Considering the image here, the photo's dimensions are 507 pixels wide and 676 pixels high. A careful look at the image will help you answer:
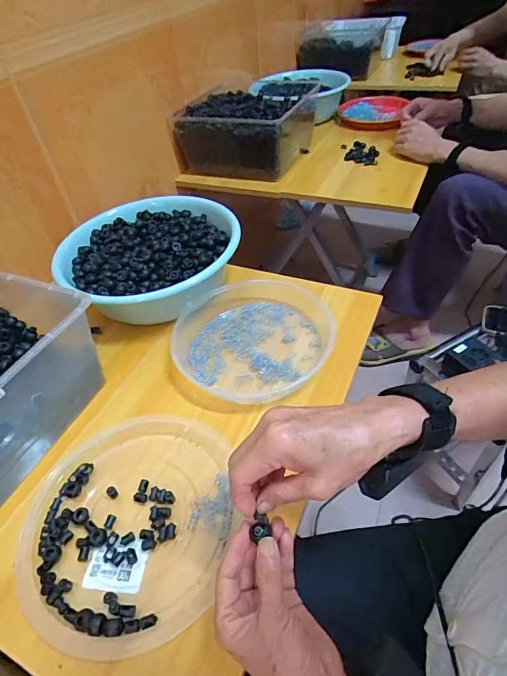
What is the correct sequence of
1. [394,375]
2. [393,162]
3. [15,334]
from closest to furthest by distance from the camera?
[15,334], [393,162], [394,375]

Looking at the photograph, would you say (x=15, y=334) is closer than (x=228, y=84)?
Yes

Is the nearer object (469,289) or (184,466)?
(184,466)

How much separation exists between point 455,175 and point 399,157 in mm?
144

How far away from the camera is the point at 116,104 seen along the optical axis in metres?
0.843

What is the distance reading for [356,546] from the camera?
44.2cm

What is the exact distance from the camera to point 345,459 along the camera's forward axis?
0.269 m

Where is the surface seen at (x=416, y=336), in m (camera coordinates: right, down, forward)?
(0.453, -0.005, 1.103)

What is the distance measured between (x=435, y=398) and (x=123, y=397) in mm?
412

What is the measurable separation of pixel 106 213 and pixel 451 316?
2.888 ft

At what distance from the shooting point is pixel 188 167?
3.341 ft

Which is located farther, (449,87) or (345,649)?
(449,87)

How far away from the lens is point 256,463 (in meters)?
0.269

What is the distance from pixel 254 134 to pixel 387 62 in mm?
952

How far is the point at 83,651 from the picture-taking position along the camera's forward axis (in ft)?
1.117

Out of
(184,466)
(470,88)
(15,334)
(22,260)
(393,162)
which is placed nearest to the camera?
(184,466)

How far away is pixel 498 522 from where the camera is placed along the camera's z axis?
1.323 feet

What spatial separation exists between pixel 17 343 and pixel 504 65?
1.619 meters

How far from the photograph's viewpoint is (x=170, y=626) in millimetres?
354

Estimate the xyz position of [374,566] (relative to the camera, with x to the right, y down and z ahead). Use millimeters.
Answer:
(129, 243, 421)

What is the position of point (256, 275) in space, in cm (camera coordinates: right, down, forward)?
(0.5, -11.2, 70.8)

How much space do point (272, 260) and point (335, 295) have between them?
88.5 centimetres

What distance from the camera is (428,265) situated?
3.177 feet
